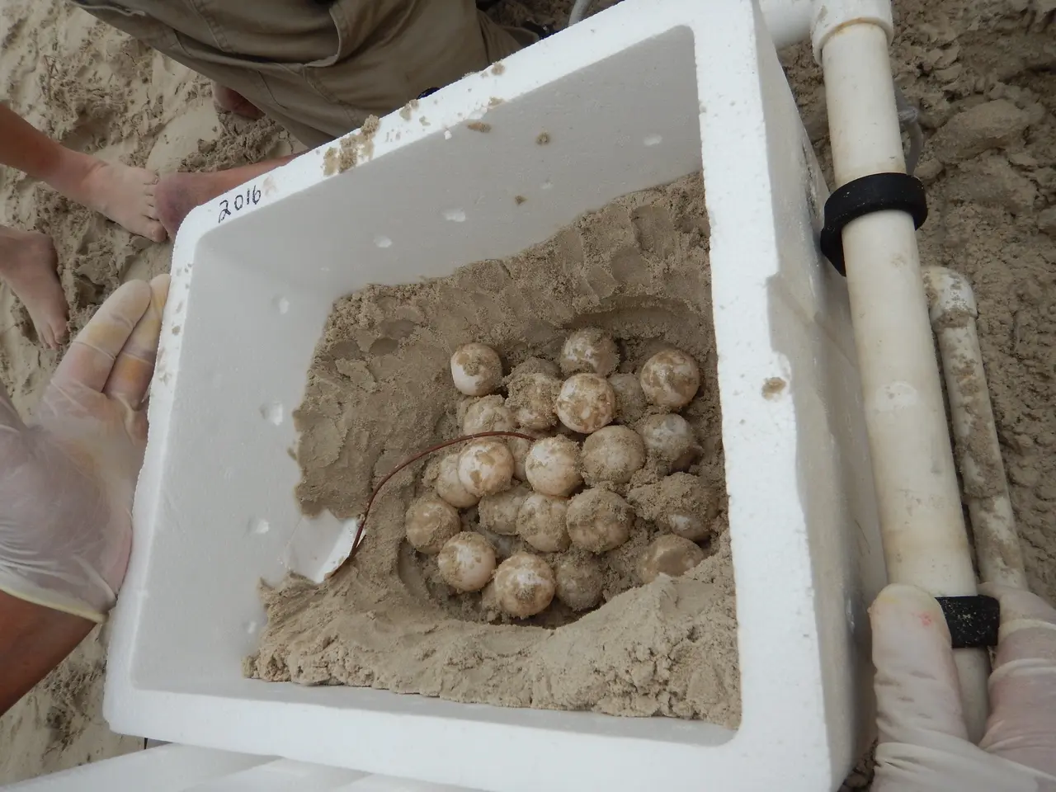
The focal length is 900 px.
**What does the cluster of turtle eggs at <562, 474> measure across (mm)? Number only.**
201

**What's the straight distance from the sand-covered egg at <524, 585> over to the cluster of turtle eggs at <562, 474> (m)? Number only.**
0.078

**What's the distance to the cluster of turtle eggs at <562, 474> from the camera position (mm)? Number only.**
605

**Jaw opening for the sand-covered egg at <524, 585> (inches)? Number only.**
1.7

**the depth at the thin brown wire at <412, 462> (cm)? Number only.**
66.7

